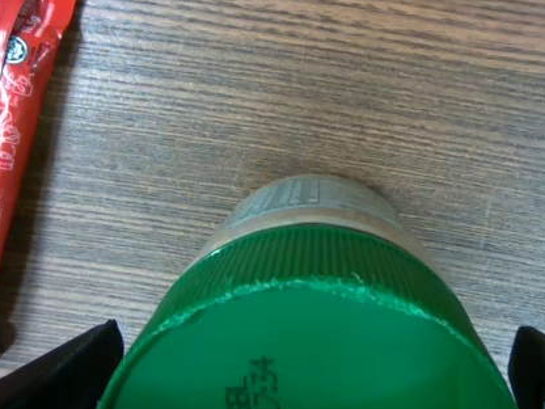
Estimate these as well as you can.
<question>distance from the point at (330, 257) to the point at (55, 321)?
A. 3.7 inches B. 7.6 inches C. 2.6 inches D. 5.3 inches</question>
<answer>D.</answer>
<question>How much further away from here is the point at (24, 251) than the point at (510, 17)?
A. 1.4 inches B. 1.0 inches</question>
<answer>A.</answer>
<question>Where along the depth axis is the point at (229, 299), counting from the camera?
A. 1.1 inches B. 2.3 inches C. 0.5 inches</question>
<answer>B.</answer>
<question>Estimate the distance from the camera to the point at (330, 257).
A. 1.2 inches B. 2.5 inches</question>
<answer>B.</answer>
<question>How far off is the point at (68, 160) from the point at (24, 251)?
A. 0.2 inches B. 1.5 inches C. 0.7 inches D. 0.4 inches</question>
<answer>B.</answer>
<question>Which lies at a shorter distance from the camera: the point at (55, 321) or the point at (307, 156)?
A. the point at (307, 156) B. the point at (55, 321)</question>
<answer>A.</answer>
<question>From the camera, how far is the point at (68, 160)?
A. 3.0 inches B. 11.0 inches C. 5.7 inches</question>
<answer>C.</answer>
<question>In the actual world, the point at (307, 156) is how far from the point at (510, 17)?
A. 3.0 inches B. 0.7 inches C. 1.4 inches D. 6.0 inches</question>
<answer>A.</answer>
